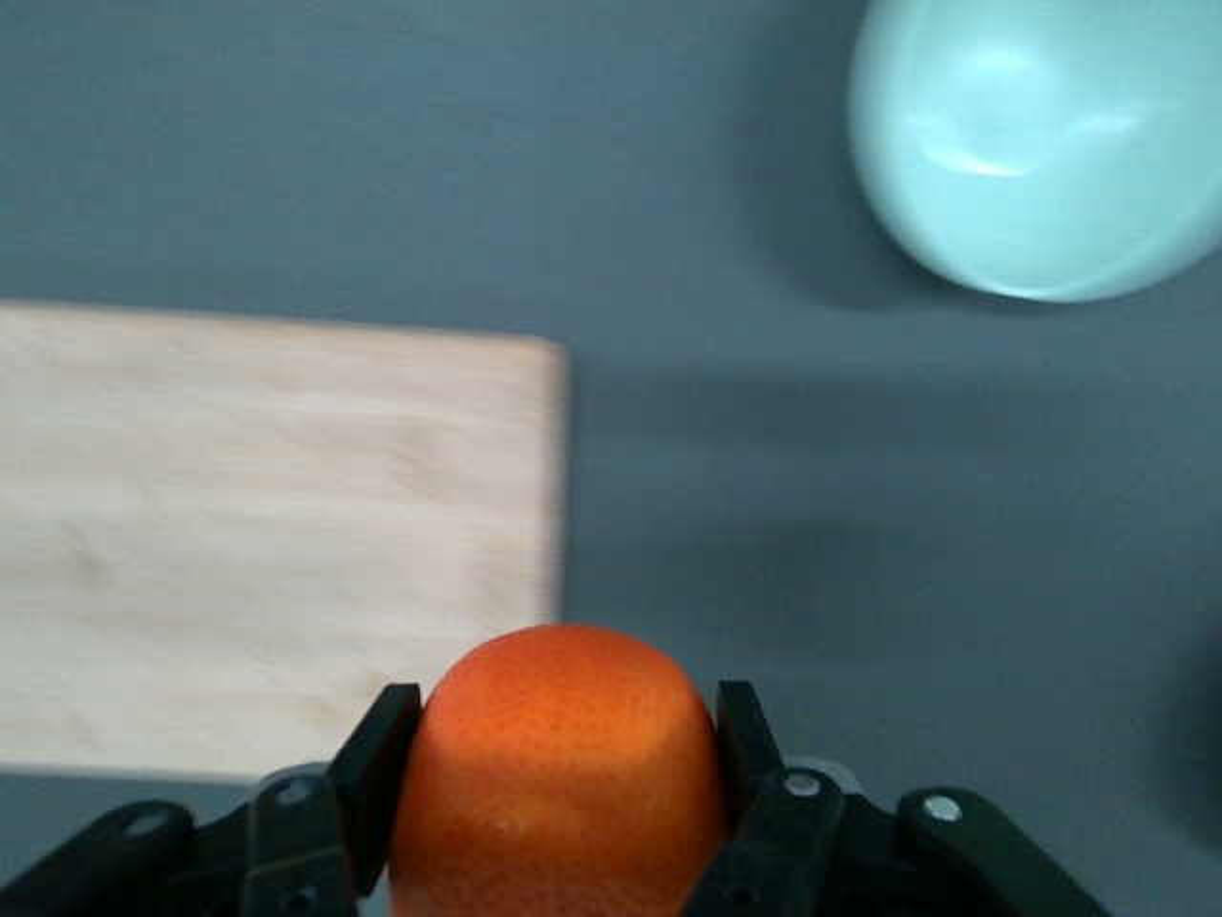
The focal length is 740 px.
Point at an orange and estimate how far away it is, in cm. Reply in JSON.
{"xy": [562, 793], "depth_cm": 11.5}
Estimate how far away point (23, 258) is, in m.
0.301
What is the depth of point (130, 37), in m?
0.274
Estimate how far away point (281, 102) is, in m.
0.283
